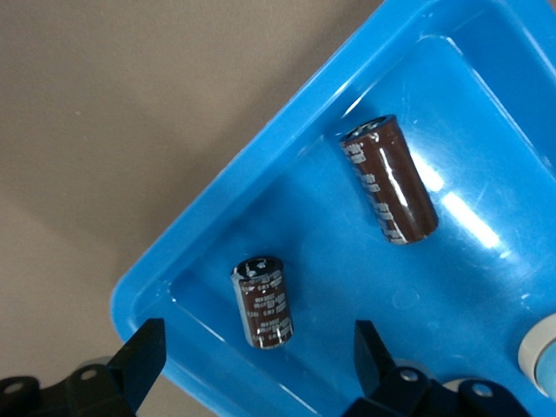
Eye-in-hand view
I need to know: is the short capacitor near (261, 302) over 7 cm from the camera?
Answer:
yes
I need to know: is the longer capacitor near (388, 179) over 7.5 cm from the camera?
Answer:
yes
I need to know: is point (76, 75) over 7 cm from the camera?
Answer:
yes
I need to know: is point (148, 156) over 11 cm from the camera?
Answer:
yes
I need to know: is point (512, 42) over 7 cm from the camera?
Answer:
yes
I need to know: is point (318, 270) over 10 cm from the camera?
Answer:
yes
